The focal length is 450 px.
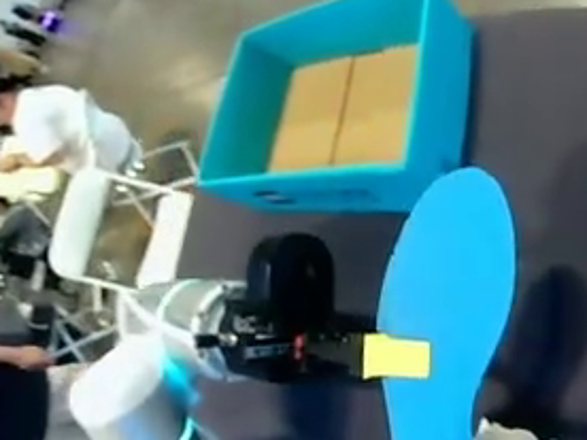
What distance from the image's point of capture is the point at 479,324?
23.4 cm

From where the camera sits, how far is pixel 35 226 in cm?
322.2

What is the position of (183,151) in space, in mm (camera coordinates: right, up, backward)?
(-649, 426, -2631)

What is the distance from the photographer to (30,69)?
5.66 m

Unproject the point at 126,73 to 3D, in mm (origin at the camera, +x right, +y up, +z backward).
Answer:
(-1518, 1429, -3831)

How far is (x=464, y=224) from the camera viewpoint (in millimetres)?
256

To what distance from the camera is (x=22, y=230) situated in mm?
3121

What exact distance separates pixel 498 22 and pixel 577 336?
465 mm

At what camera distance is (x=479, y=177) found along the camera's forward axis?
25.7 cm

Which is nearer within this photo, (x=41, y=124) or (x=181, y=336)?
(x=181, y=336)

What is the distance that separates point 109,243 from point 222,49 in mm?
1467

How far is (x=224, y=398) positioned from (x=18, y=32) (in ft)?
23.67

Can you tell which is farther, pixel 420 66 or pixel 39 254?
pixel 39 254

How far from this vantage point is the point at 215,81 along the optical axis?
2.65 meters

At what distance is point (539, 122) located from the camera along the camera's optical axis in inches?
19.95

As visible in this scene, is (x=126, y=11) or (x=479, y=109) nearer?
(x=479, y=109)

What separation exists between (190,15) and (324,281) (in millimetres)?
3503

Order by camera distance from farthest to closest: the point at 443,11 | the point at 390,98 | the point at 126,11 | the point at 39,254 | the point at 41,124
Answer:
the point at 126,11
the point at 39,254
the point at 41,124
the point at 390,98
the point at 443,11

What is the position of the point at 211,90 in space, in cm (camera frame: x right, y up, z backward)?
(-49.1, 81.0, -264.4)

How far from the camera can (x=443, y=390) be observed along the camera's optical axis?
0.796 ft

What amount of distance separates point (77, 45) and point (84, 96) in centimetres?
431.0

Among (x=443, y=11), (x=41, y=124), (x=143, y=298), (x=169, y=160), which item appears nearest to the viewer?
(x=143, y=298)

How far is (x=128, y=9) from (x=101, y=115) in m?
3.31
